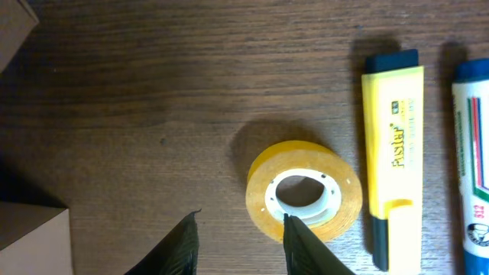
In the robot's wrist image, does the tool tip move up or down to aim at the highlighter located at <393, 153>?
Up.

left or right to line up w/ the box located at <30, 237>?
Left.

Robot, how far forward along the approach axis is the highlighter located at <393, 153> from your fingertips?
3.5 cm.

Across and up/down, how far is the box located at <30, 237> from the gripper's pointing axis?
10.9 cm to the left; 2.9 cm down.

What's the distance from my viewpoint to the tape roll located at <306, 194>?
14.4 cm.

